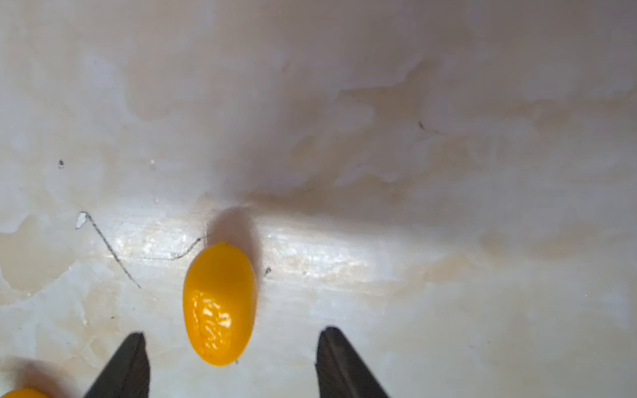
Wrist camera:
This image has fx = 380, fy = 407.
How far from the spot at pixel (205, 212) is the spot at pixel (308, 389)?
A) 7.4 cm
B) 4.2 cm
A
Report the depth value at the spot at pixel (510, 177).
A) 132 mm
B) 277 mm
A
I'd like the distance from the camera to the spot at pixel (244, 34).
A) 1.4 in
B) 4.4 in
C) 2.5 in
B
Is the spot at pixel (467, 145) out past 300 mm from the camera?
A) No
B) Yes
A
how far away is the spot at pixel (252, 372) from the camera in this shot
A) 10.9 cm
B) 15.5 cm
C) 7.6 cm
B
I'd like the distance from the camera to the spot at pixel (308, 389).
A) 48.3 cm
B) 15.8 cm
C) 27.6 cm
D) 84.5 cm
B
